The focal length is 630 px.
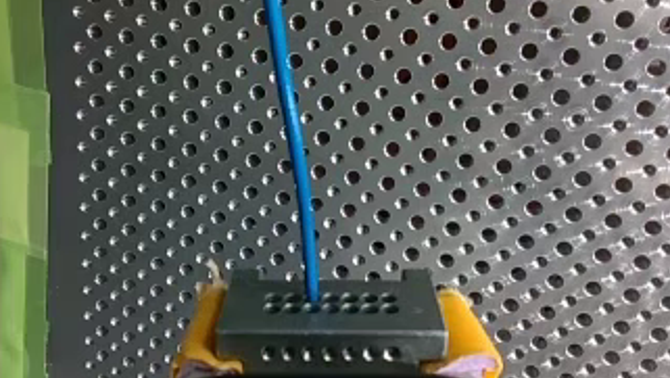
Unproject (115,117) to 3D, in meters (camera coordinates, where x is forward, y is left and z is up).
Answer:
(0.381, 0.133, 0.043)

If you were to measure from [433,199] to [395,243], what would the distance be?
0.035 metres

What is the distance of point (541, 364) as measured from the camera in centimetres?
37.1

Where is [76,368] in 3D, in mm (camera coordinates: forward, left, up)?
(447, 187, -130)

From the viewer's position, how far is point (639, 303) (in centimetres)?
34.8

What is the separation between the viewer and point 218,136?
0.371m

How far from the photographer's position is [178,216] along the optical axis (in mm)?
392

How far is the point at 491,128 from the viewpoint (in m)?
0.337

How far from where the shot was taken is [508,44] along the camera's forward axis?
12.72 inches

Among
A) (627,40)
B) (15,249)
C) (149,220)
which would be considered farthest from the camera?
(15,249)

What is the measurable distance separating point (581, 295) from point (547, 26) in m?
0.148

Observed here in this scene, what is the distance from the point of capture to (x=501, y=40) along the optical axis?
323 mm

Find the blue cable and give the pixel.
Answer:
(295,126)

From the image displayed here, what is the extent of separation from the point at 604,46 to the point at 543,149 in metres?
0.057

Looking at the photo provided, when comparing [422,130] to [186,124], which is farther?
[186,124]

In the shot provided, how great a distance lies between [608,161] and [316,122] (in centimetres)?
15.6

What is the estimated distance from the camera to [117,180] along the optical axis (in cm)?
39.5

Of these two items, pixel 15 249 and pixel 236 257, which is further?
pixel 15 249
